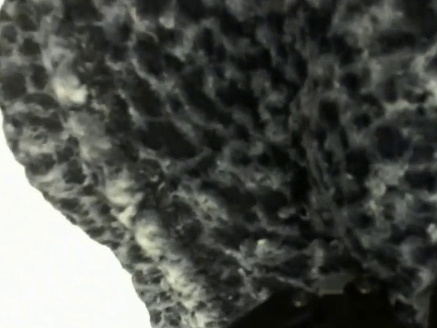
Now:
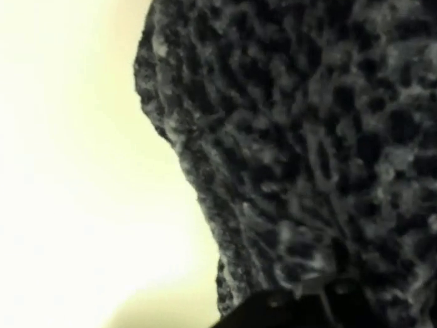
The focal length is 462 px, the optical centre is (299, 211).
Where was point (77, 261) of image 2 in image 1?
out of view
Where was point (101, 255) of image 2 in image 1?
out of view
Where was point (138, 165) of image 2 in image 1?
out of view
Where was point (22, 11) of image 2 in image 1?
out of view
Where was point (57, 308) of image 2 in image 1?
out of view
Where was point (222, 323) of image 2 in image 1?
on the gripper
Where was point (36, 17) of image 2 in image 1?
out of view
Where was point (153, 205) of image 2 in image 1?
out of view
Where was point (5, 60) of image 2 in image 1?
out of view
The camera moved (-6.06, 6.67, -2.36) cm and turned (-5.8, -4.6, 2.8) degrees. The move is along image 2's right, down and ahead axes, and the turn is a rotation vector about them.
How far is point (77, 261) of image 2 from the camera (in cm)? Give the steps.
In image 1: out of view, so can't triangulate
Depth ≈ 38.3 cm
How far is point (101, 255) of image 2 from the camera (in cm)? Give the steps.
In image 1: out of view, so can't triangulate
Depth ≈ 37.8 cm
